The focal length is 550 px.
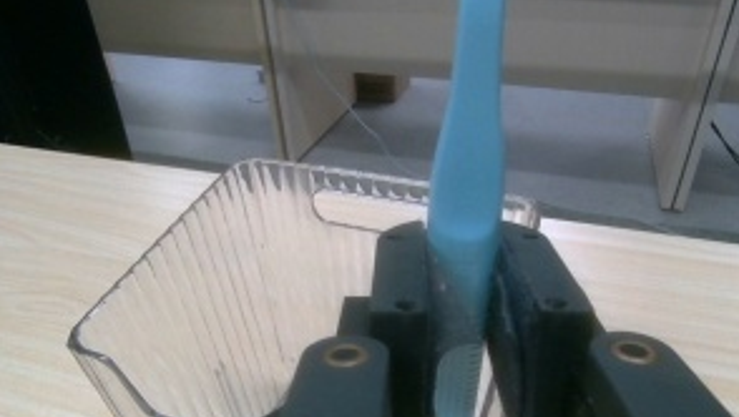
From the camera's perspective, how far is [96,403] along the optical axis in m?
0.258

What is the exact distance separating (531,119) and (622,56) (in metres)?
0.696

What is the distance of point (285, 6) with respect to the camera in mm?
1515

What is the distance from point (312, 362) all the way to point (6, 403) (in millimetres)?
262

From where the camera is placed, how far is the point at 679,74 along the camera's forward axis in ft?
4.162

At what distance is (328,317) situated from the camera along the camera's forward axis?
230 millimetres

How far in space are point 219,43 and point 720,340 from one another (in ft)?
5.194

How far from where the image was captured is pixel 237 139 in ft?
6.463

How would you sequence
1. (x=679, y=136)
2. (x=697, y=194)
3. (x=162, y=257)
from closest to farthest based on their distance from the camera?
1. (x=162, y=257)
2. (x=679, y=136)
3. (x=697, y=194)

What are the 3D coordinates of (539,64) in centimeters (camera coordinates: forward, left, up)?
(137.1, -43.1, 36.5)

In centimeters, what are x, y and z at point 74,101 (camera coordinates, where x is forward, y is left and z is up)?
(129.6, 66.9, 24.1)

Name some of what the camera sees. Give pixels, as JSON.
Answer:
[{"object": "blue toothbrush", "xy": [476, 119]}]

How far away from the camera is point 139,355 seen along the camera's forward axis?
0.167 m

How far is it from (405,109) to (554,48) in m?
0.797

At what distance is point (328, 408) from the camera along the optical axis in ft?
0.195

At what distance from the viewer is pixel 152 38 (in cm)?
169.4

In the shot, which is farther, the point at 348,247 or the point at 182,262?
the point at 348,247
